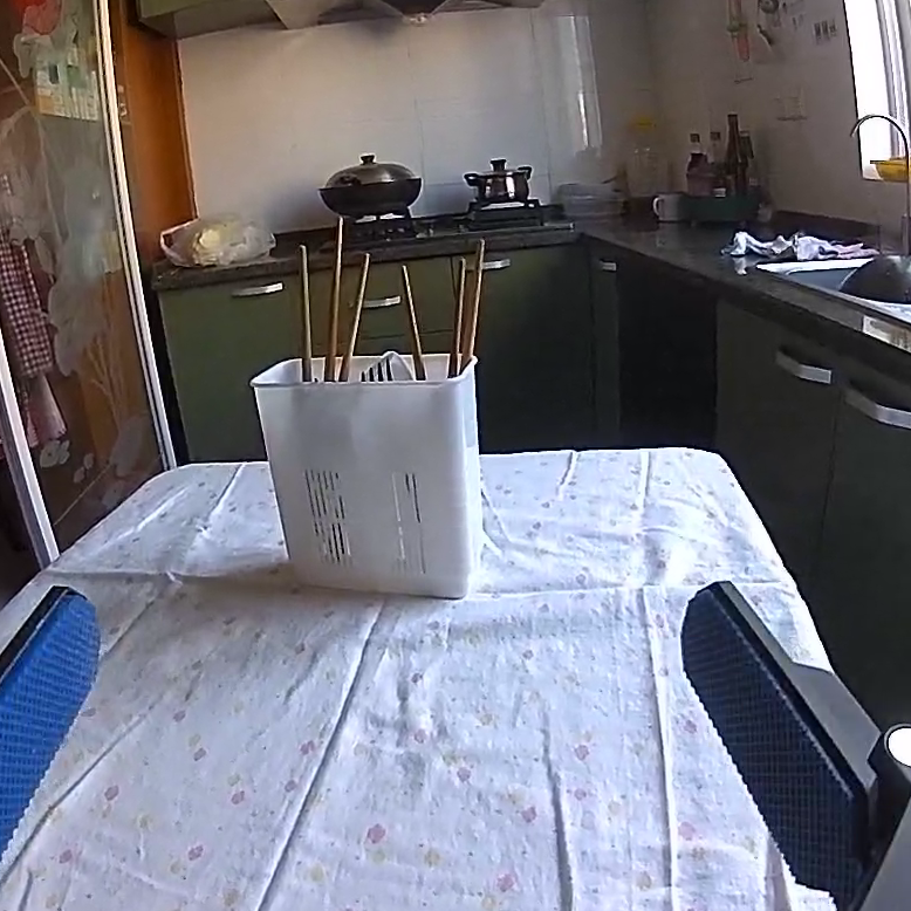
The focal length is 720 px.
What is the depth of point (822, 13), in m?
1.342
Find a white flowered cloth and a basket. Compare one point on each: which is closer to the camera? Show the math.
White flowered cloth: at (397, 870), depth: about 27.1 cm
Basket: at (371, 463), depth: about 46.3 cm
Depths: 27.1 < 46.3
Closer: white flowered cloth
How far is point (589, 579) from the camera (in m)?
0.477
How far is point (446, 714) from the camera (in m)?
0.371
